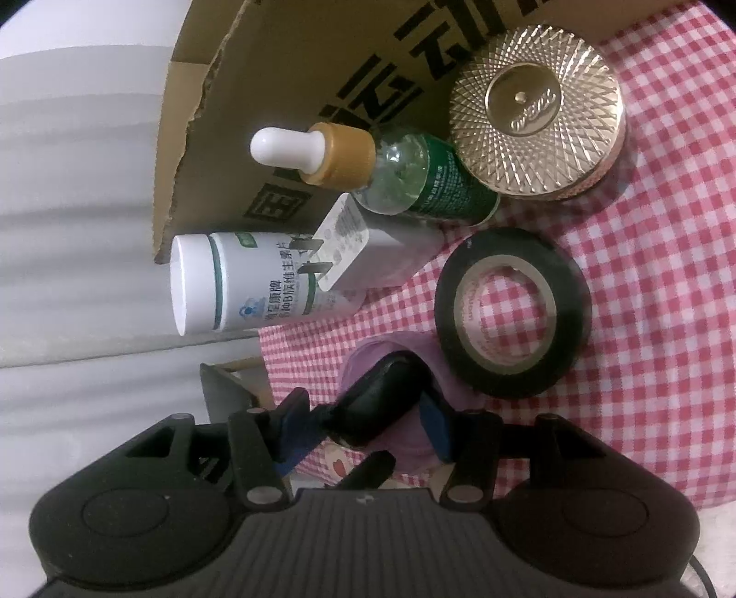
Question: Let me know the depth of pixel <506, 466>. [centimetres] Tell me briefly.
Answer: Pixel <506, 466> is at a depth of 13.1 centimetres.

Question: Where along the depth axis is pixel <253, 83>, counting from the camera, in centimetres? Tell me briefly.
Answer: In camera coordinates, pixel <253, 83> has a depth of 7.9 centimetres.

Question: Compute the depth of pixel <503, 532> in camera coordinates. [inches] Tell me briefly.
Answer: Pixel <503, 532> appears at a camera distance of 1.8 inches.

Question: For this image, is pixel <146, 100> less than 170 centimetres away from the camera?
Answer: yes

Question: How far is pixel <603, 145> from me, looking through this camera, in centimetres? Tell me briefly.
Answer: The z-distance from the camera to pixel <603, 145> is 6.2 centimetres.

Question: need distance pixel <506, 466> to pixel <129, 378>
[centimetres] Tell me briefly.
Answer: distance from pixel <506, 466> to pixel <129, 378> is roughly 107.0 centimetres

